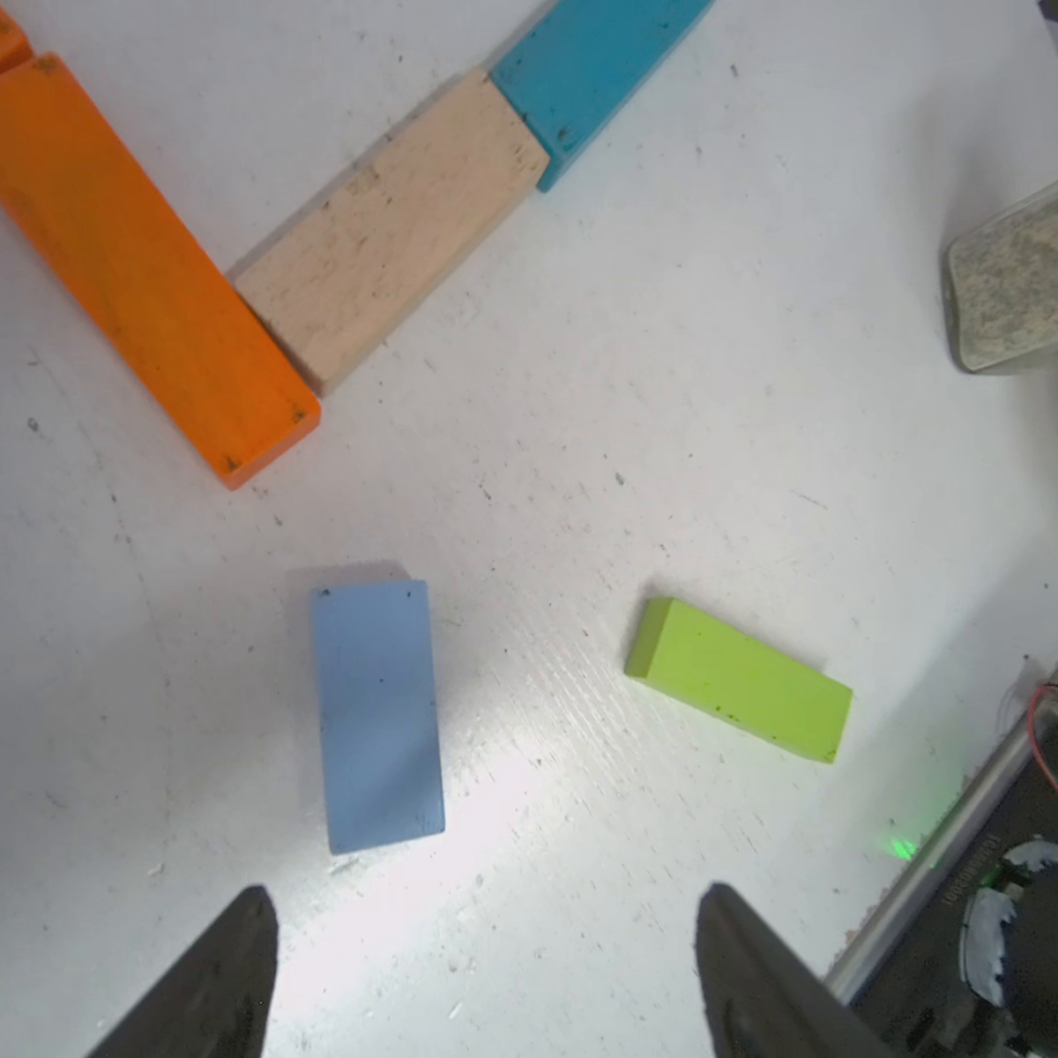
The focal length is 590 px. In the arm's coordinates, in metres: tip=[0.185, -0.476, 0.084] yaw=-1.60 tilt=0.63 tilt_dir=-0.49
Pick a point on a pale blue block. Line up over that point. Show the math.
Pale blue block: at (376, 717)
Spot straight below the gripper: (387, 796)
Error right in the image: about -0.004 m
Error up in the image: about 0.019 m
Image right, in the arm's axes = (cos(yaw), sin(yaw)) = (cos(-1.60), sin(-1.60)) = (-0.029, -1.000)
Image up, in the arm's axes = (-sin(yaw), cos(yaw)) = (1.000, -0.029)
Move = error right * image right + error up * image up = -0.004 * (-0.029, -1.000) + 0.019 * (1.000, -0.029) = (0.019, 0.003) m
Target = tip + move = (0.185, -0.476) + (0.019, 0.003) = (0.204, -0.473) m
Length of the move = sqrt(0.019^2 + 0.003^2) = 0.019 m
Already lined up (within 0.02 m)? 0.019 < 0.02, so yes
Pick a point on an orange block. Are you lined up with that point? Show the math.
Orange block: at (121, 265)
Spot straight below the gripper: (387, 796)
Error right in the image: about -0.061 m
Error up in the image: about 0.112 m
Image right, in the arm's axes = (cos(yaw), sin(yaw)) = (cos(-1.60), sin(-1.60)) = (-0.029, -1.000)
Image up, in the arm's axes = (-sin(yaw), cos(yaw)) = (1.000, -0.029)
Move = error right * image right + error up * image up = -0.061 * (-0.029, -1.000) + 0.112 * (1.000, -0.029) = (0.114, 0.058) m
Target = tip + move = (0.185, -0.476) + (0.114, 0.058) = (0.299, -0.418) m
Length of the move = sqrt(0.114^2 + 0.058^2) = 0.128 m
Lined up (within 0.02 m)? 0.128 >= 0.02, so no
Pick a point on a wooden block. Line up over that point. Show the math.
Wooden block: at (389, 228)
Spot straight below the gripper: (387, 796)
Error right in the image: about -0.002 m
Error up in the image: about 0.135 m
Image right, in the arm's axes = (cos(yaw), sin(yaw)) = (cos(-1.60), sin(-1.60)) = (-0.029, -1.000)
Image up, in the arm's axes = (-sin(yaw), cos(yaw)) = (1.000, -0.029)
Move = error right * image right + error up * image up = -0.002 * (-0.029, -1.000) + 0.135 * (1.000, -0.029) = (0.135, -0.002) m
Target = tip + move = (0.185, -0.476) + (0.135, -0.002) = (0.320, -0.478) m
Length of the move = sqrt(0.135^2 + (-0.002)^2) = 0.135 m
Already lined up (within 0.02 m)? 0.135 >= 0.02, so no
